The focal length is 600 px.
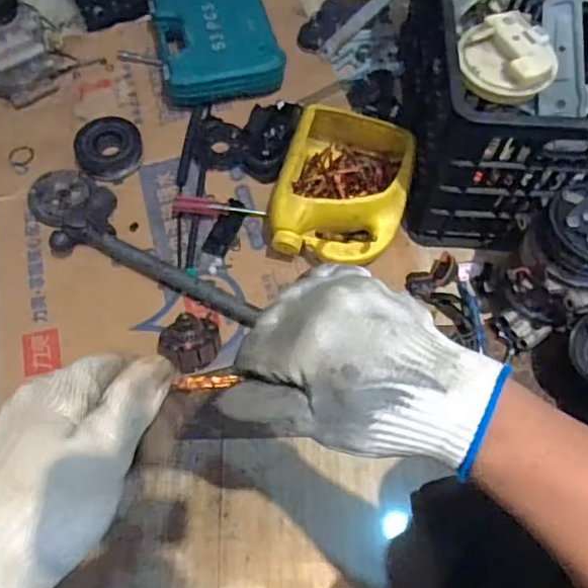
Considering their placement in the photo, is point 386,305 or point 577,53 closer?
point 386,305

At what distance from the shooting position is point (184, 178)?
3.112ft

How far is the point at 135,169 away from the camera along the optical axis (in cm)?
96.2

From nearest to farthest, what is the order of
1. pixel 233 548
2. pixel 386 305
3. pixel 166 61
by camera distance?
pixel 386 305, pixel 233 548, pixel 166 61

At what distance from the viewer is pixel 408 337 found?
0.300 meters

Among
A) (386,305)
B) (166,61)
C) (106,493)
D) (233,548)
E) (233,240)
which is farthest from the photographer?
(166,61)

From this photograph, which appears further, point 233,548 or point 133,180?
point 133,180

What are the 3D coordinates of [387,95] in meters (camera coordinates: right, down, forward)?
(0.156, -0.332, 1.000)

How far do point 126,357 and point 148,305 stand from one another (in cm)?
55.1

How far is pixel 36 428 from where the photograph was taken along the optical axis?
274 millimetres

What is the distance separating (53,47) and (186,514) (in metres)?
0.871

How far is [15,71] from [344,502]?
84.6 cm

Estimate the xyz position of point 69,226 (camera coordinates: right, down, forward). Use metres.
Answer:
(-0.324, -0.098, 0.857)

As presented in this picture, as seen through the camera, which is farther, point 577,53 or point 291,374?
point 577,53

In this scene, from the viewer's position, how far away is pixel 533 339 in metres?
0.813

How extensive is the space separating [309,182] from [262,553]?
0.514m

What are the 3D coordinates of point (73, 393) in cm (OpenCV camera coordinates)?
(-10.7, 4.8, 29.1)

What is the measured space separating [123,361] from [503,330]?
63.8 centimetres

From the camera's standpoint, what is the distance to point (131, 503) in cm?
73.4

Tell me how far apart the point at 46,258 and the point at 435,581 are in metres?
0.670

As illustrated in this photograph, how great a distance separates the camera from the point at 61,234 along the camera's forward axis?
33.95 inches

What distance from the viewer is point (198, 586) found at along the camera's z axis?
706 millimetres

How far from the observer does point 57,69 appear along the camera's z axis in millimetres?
1066
